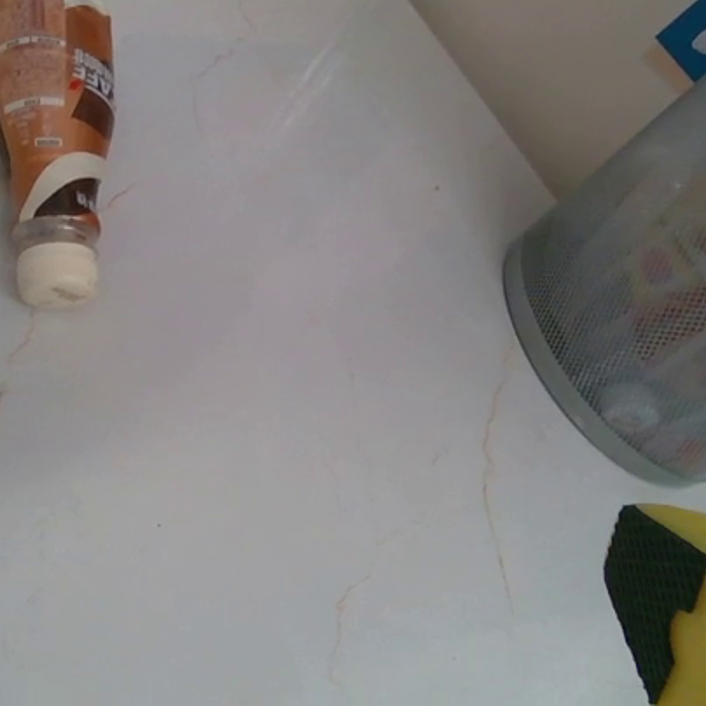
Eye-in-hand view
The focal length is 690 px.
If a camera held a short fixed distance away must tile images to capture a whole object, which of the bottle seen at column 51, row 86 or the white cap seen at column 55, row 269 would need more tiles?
The bottle
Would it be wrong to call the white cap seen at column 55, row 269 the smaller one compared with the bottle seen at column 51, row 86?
No
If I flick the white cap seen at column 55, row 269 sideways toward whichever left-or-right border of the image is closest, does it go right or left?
Left
